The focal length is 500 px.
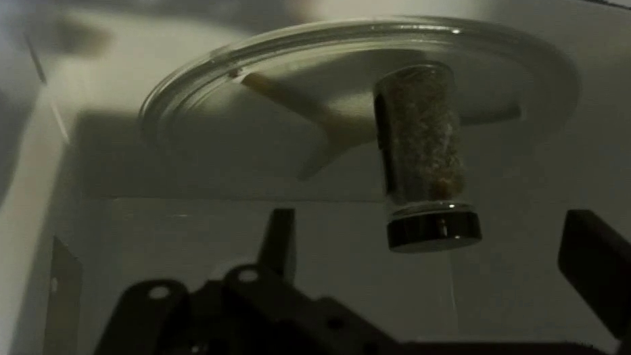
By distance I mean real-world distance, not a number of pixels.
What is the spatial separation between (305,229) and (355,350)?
42.0cm

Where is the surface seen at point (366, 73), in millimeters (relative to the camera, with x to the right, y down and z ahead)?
(27, -55, 259)

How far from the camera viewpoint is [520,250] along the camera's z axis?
1.452ft

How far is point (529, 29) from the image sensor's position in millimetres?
230

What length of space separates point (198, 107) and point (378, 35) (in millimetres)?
113

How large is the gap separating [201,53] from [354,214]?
0.322 m

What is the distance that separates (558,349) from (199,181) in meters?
0.359

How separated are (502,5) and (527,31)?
3.0cm

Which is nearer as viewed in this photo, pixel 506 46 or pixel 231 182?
pixel 506 46

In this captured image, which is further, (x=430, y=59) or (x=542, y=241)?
(x=542, y=241)

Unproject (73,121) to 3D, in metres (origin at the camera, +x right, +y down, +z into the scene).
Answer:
(-0.128, -0.030, 0.267)

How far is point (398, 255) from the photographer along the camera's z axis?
21.02 inches

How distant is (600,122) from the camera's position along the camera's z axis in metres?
0.344

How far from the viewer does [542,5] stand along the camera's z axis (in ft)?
0.697

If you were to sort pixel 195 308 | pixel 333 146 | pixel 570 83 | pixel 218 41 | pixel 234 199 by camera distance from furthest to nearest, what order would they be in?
pixel 234 199 > pixel 333 146 > pixel 570 83 > pixel 218 41 > pixel 195 308

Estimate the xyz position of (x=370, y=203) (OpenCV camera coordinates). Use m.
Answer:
(0.059, 0.028, 0.530)

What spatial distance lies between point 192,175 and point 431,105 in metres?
0.220

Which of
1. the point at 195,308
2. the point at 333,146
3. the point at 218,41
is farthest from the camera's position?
the point at 333,146

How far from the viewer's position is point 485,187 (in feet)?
1.565

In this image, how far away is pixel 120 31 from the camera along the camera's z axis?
8.31 inches

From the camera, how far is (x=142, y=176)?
394 mm

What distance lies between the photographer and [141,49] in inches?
8.83

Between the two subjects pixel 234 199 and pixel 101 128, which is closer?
pixel 101 128
